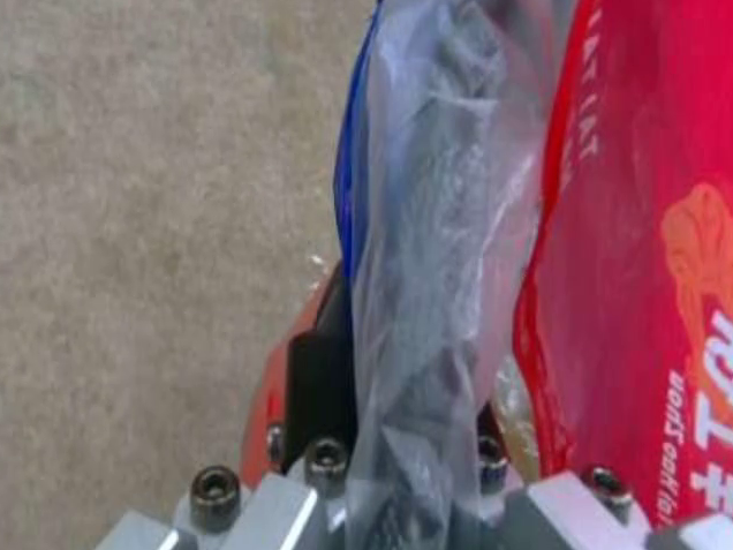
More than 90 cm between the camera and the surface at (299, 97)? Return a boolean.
false

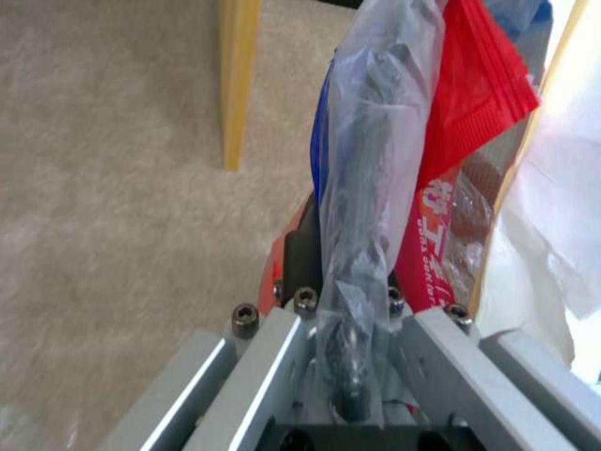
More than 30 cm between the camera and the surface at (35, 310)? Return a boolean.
true

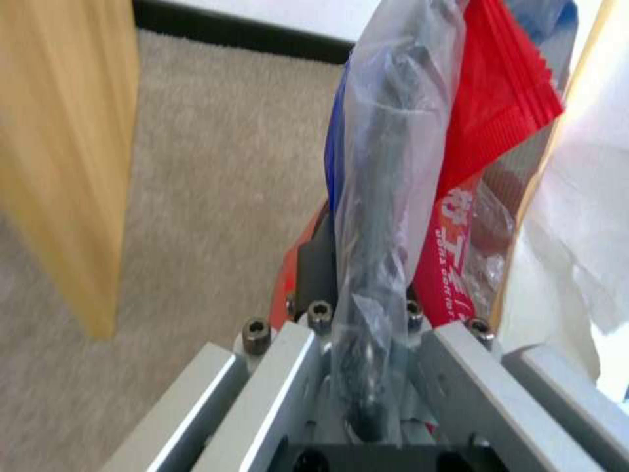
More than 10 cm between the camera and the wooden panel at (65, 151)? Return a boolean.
true

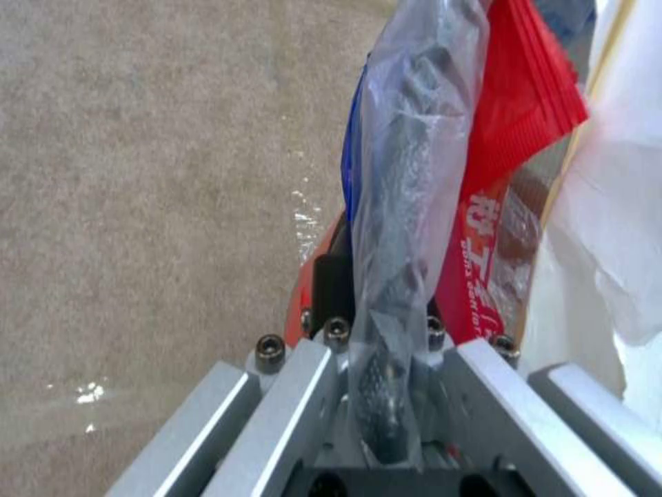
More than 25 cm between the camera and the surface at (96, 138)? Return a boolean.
true

